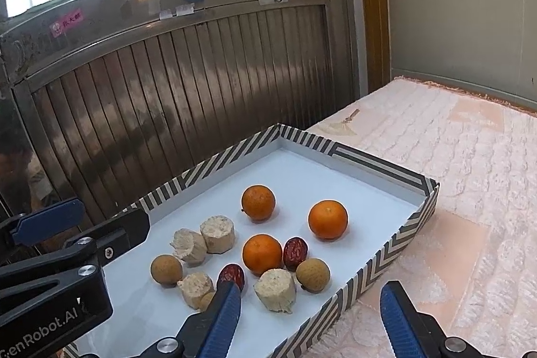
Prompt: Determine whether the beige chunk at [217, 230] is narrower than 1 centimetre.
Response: no

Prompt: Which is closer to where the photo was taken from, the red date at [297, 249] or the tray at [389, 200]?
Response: the red date

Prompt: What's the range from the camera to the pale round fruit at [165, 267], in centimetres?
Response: 22.0 centimetres

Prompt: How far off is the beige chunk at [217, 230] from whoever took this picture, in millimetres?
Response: 251 millimetres

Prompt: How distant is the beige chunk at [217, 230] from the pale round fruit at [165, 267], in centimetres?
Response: 5.7 centimetres

